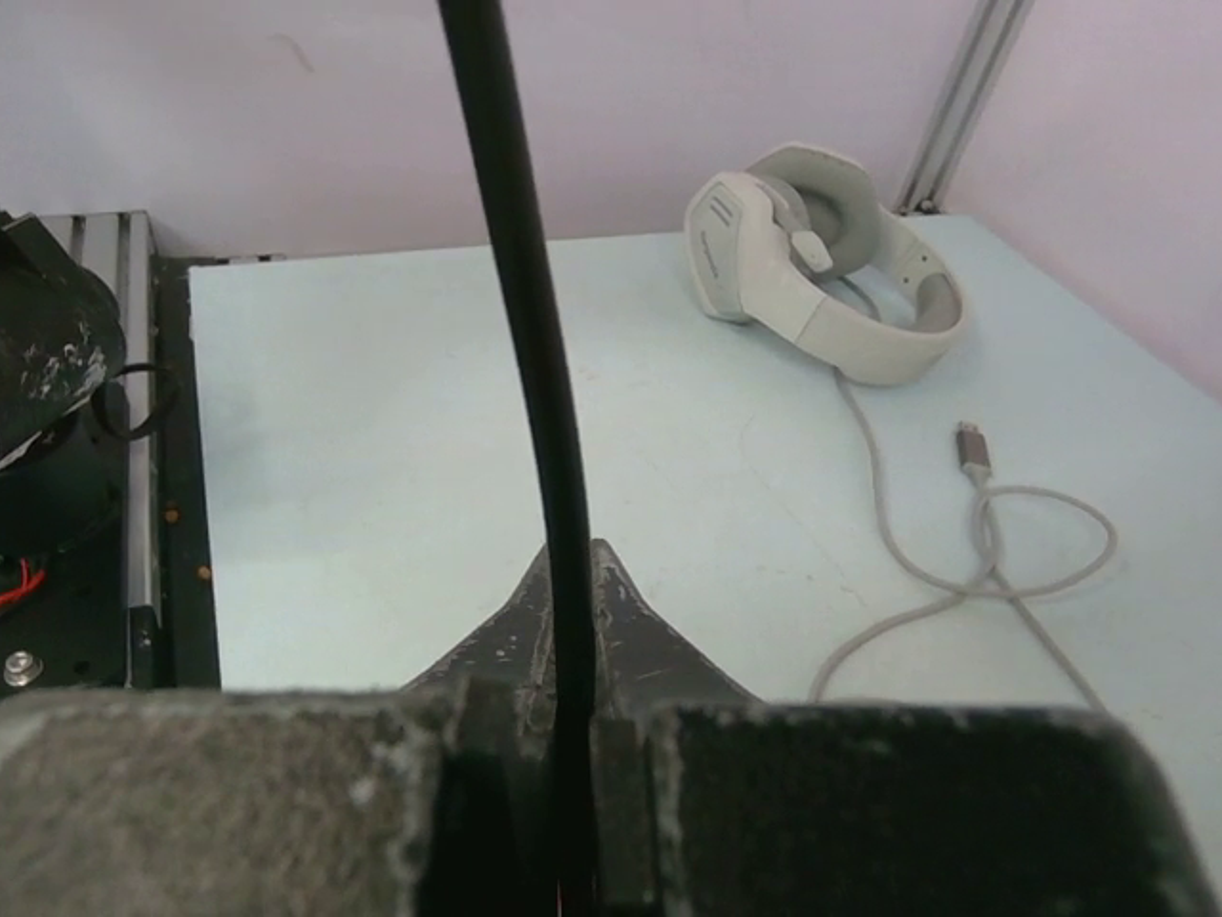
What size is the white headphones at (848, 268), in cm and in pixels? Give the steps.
True size: about 20.8 cm
Edges: (694, 199), (964, 321)
Size in the image = sqrt((964 - 694)^2 + (321 - 199)^2) = 296 px
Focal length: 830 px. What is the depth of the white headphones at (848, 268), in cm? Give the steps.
Depth = focal length * true size / size in the image = 830 * 20.8 / 296 = 58.3 cm
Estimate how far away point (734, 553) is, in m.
0.44
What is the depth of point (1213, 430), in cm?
58.3
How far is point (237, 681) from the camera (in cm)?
35.3
